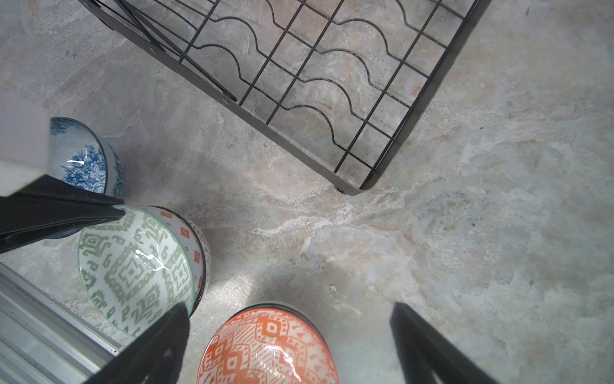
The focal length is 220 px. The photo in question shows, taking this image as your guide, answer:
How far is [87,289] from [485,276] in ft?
1.312

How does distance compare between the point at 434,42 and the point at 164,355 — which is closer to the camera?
the point at 164,355

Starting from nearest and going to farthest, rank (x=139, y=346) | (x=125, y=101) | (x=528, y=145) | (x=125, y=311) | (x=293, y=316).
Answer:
(x=139, y=346) → (x=293, y=316) → (x=125, y=311) → (x=528, y=145) → (x=125, y=101)

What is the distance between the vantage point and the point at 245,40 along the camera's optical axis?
26.6cm

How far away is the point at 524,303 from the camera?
8.89 inches

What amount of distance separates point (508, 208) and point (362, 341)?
0.210 meters

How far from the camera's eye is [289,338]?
0.537 feet

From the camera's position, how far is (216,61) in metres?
0.269

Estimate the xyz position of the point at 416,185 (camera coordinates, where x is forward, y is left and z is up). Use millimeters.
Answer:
(242, -142, 7)

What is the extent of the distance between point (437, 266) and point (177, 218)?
274 mm

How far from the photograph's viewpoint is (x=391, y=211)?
0.243m

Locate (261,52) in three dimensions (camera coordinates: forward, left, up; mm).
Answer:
(262, 36, 160)

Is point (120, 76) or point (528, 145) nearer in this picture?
point (528, 145)

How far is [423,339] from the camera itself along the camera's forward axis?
0.073 metres

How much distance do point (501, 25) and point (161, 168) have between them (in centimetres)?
43.0

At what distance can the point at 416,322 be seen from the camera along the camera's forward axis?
0.259 feet

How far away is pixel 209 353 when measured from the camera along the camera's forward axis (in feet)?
0.585
